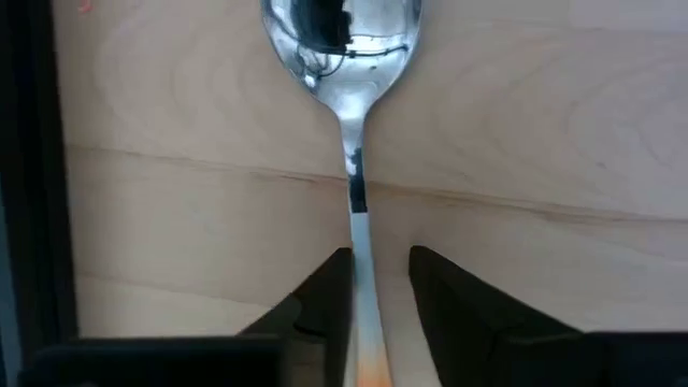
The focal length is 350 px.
Should the hand be moved left or right to match up with the silver bowl at (x=343, y=39)?
=> left
Guess how far the thin shaft at (x=358, y=231) is from the lens. I need it in inches. A rough figure will do. Digits only.
=> 4
